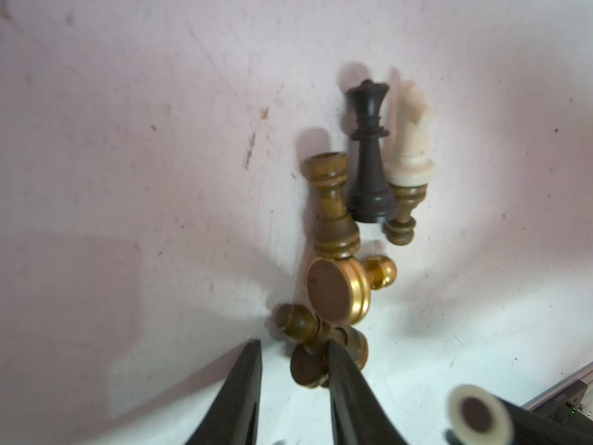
Taken left-right from the claw, the brown pawn seen at 305,368 is located 0.5 cm right.
From where the picture was taken, the brown pawn seen at 305,368 is about 9.9 cm away.
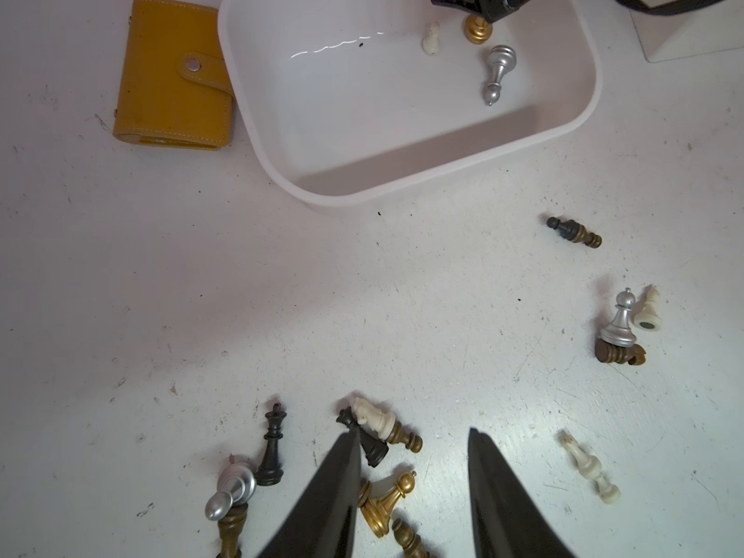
Taken left-right from the claw, the silver pawn is located 7.7 cm right.
From where the picture was taken, the yellow leather wallet is about 23.2 cm away.
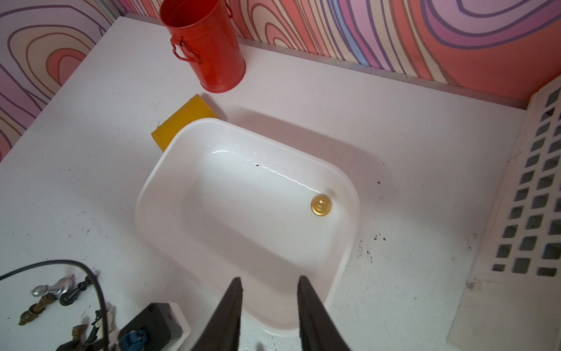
Taken left-right from the claw, the box seen at 164,197 is located 15.7 cm left.
From where the picture was taken, the box seen at 164,197 is about 28.5 cm away.
